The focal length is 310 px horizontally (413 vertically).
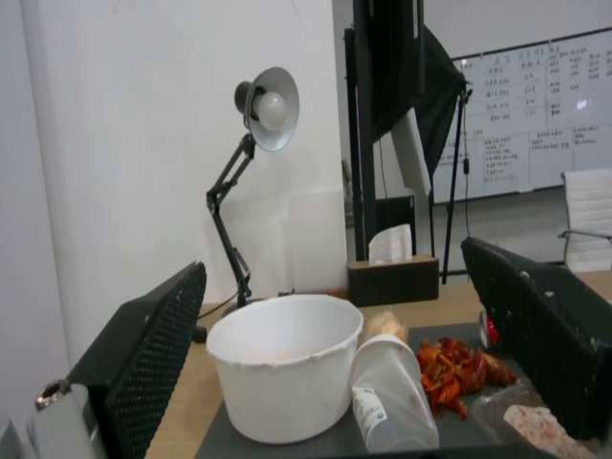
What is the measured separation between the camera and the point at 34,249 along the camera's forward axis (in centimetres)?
85.6

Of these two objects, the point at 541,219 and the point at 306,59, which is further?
the point at 541,219

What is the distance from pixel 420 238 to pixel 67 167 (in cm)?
256.6

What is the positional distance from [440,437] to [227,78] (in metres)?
0.816

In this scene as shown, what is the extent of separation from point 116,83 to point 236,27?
14.66 inches

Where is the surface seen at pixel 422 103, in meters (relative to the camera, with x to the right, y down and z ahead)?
(0.522, -0.436, 1.375)

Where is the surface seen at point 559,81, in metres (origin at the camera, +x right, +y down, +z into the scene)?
(2.015, -0.909, 2.435)

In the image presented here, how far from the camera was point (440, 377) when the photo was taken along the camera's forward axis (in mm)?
432

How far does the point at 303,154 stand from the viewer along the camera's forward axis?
2.847 feet

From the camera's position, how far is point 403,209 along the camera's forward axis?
2.779m

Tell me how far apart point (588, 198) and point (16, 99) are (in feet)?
9.003

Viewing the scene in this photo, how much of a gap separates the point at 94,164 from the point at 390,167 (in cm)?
230.0

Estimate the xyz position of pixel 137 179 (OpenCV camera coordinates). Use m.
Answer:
(-0.499, -0.122, 0.914)

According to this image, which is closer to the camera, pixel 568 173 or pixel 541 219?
pixel 568 173

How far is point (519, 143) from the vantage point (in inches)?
98.25

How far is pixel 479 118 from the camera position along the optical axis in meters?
2.505

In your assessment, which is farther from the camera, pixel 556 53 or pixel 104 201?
pixel 556 53

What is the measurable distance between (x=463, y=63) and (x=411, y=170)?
1.519 m

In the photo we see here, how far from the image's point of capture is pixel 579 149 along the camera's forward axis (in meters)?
2.466

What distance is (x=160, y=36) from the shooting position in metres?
0.879

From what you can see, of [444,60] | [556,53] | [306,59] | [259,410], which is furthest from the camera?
[556,53]

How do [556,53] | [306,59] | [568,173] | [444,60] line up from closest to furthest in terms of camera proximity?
1. [306,59]
2. [444,60]
3. [568,173]
4. [556,53]

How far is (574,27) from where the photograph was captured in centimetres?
242.3
